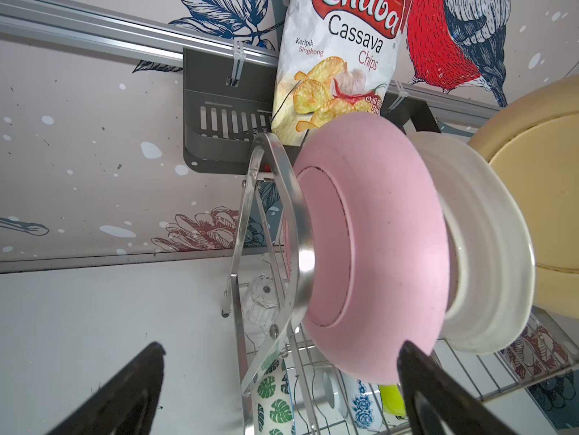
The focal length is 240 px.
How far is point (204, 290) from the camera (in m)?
0.532
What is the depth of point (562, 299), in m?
0.202
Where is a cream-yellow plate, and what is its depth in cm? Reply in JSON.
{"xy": [565, 189], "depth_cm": 20.3}
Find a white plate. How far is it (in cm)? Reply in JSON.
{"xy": [485, 245], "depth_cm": 17.0}
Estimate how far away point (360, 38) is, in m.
0.296
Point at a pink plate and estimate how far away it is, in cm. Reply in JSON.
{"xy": [376, 245], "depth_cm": 13.5}
